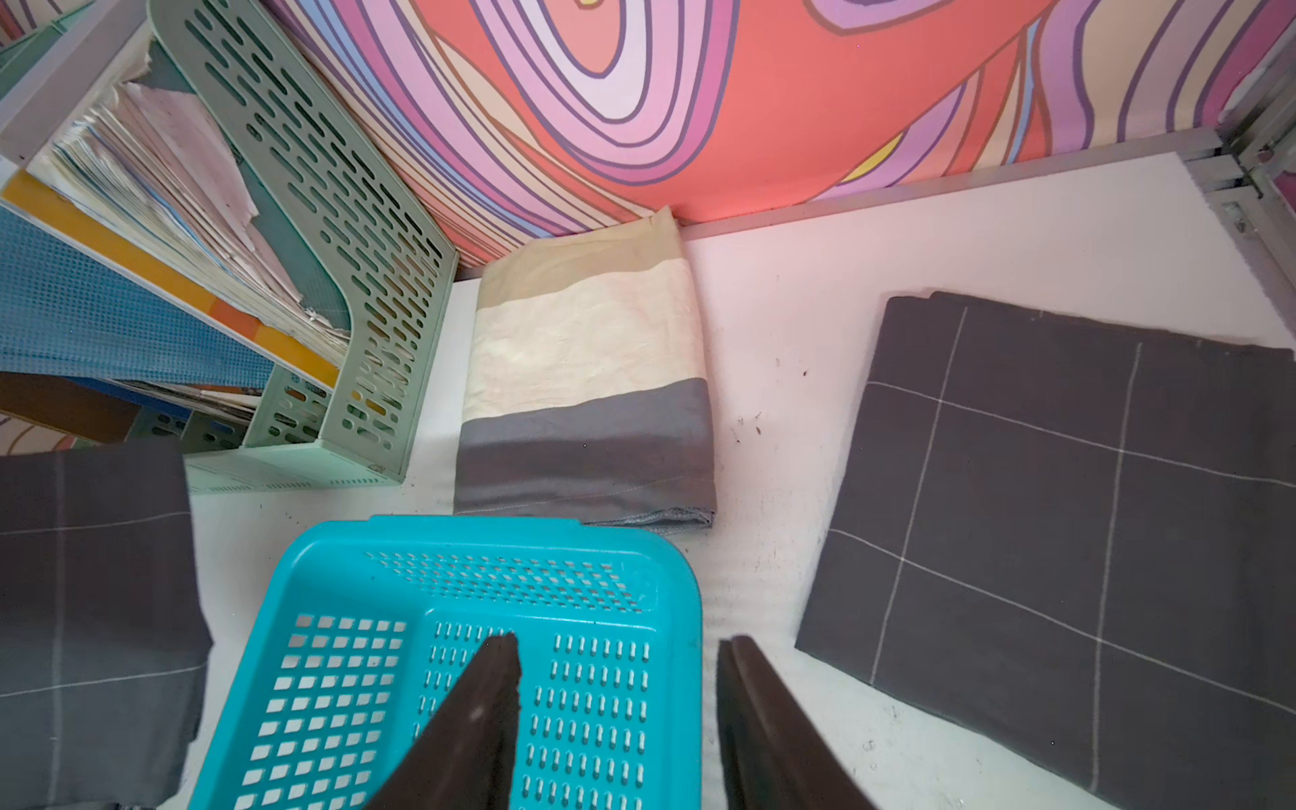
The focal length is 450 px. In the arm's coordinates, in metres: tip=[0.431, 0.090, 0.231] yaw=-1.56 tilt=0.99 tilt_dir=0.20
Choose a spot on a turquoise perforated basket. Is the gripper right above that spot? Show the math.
Turquoise perforated basket: pixel (492, 533)
Spot straight below the gripper: (728, 670)
Error right in the picture ~ -0.113 m
Error up in the picture ~ 0.061 m
Picture right, in the arm's axes = (cos(yaw), sin(yaw)) = (cos(-1.56), sin(-1.56)) = (0.011, -1.000)
Picture up, in the arm's axes = (-sin(yaw), cos(yaw)) = (1.000, 0.011)
Move = error right * picture right + error up * picture up = -0.113 * (0.011, -1.000) + 0.061 * (1.000, 0.011) = (0.060, 0.114) m
New position = tip + move = (0.431, 0.090) + (0.060, 0.114) = (0.491, 0.204) m
Length of the move = sqrt(0.060**2 + 0.114**2) = 0.129 m
Lined up (within 0.02 m)? 0.129 >= 0.02, so no
